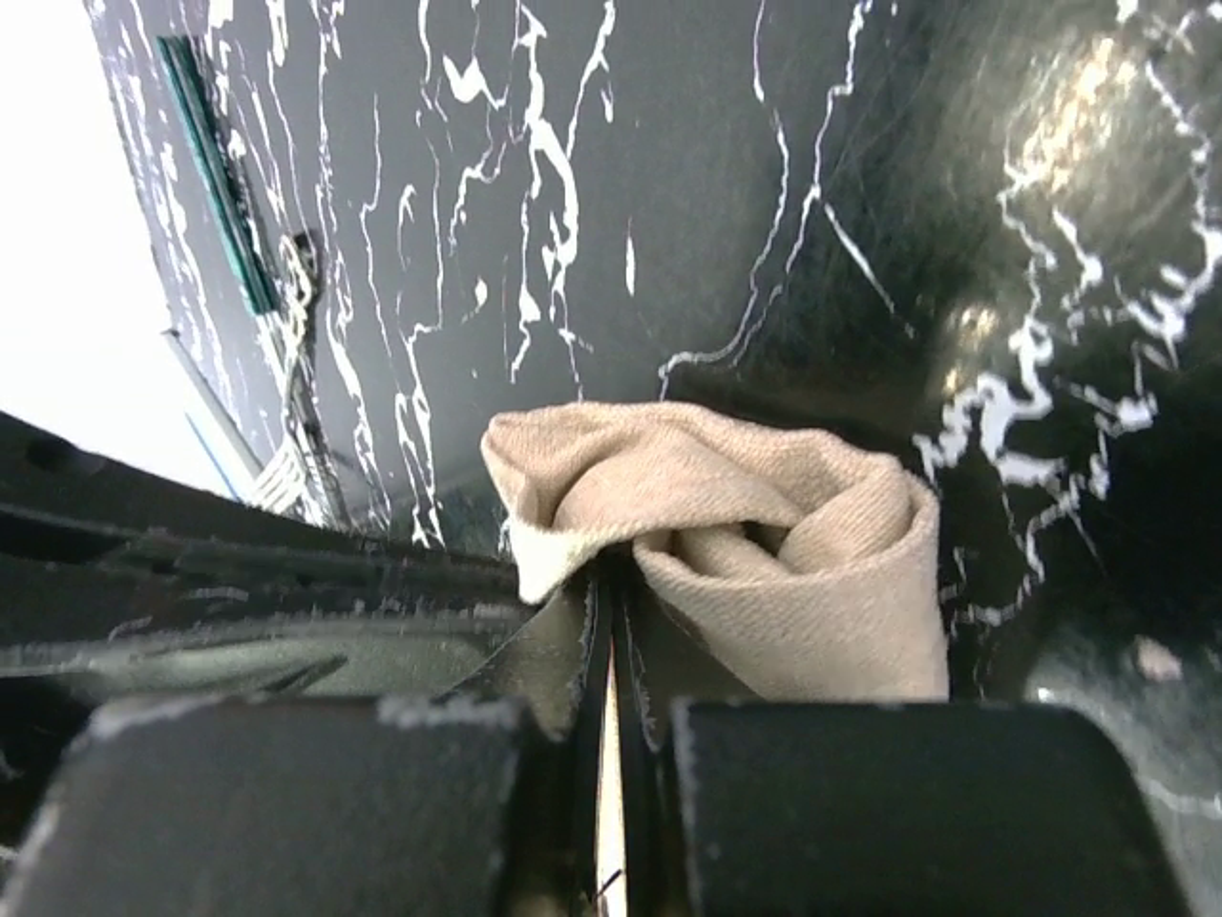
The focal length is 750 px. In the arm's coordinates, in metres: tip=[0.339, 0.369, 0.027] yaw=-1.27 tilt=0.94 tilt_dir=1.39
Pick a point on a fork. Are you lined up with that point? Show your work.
Fork: pixel (293, 449)
Spot straight below the gripper: (677, 531)
Gap right in the image: about -0.281 m
Gap up in the image: about -0.086 m, after correcting for the viewing angle (in raw pixels, the point is above the landing spot)
Image right, in the arm's axes = (cos(yaw), sin(yaw)) = (cos(-1.27), sin(-1.27)) = (0.296, -0.955)
Image up, in the arm's axes = (-sin(yaw), cos(yaw)) = (0.955, 0.296)
Move = gap right * image right + gap up * image up = -0.281 * (0.296, -0.955) + (-0.086) * (0.955, 0.296) = (-0.165, 0.243) m
New position = tip + move = (0.339, 0.369) + (-0.165, 0.243) = (0.174, 0.612) m
Length of the move = sqrt((-0.165)^2 + 0.243^2) = 0.294 m
Lined up (within 0.02 m)? 0.294 >= 0.02, so no
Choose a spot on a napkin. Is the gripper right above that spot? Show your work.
Napkin: pixel (764, 520)
Spot straight below the gripper: (677, 531)
Gap right in the image: about 0.037 m
Gap up in the image: about 0.027 m
Image right, in the arm's axes = (cos(yaw), sin(yaw)) = (cos(-1.27), sin(-1.27)) = (0.296, -0.955)
Image up, in the arm's axes = (-sin(yaw), cos(yaw)) = (0.955, 0.296)
Move = gap right * image right + gap up * image up = 0.037 * (0.296, -0.955) + 0.027 * (0.955, 0.296) = (0.037, -0.027) m
New position = tip + move = (0.339, 0.369) + (0.037, -0.027) = (0.376, 0.342) m
Length of the move = sqrt(0.037^2 + (-0.027)^2) = 0.046 m
Lined up (within 0.02 m)? 0.046 >= 0.02, so no
